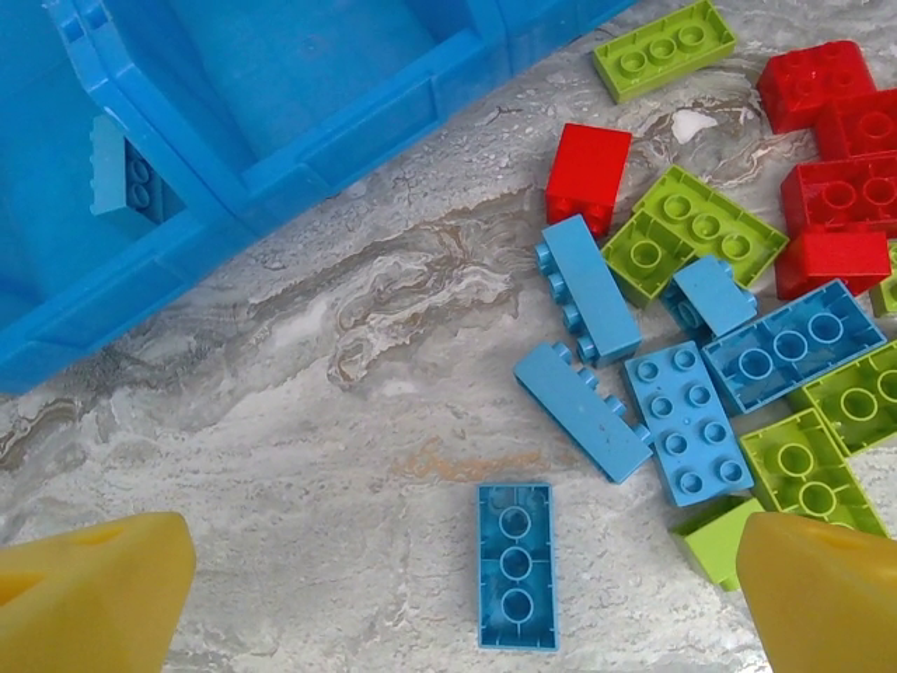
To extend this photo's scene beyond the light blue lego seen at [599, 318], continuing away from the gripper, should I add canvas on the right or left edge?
Right.
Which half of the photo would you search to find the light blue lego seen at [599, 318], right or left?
Right.
